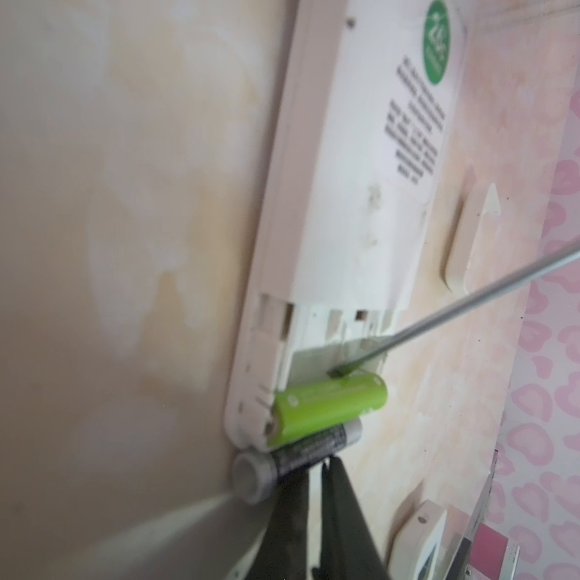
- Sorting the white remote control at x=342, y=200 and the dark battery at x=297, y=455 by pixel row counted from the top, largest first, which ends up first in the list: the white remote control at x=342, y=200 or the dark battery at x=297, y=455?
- the dark battery
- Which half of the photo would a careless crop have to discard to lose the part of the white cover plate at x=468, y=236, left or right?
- right
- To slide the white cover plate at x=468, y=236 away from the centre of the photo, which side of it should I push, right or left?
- left
